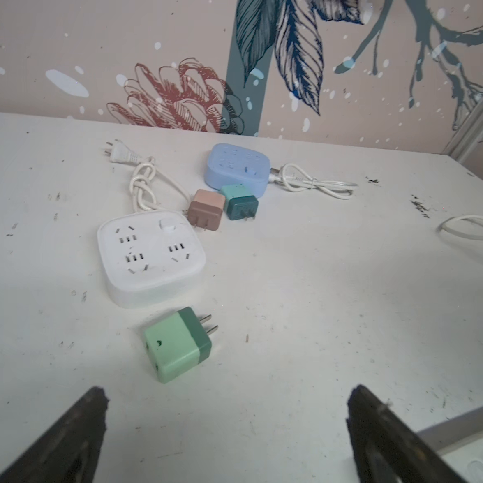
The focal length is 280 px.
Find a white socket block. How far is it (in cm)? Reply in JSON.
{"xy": [151, 252], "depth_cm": 27.4}
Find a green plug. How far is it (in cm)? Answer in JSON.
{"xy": [176, 338], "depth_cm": 22.3}
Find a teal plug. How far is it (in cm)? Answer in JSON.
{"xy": [239, 199], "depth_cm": 37.3}
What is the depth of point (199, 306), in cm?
27.8
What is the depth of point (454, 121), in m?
0.710
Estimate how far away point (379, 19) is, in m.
0.529
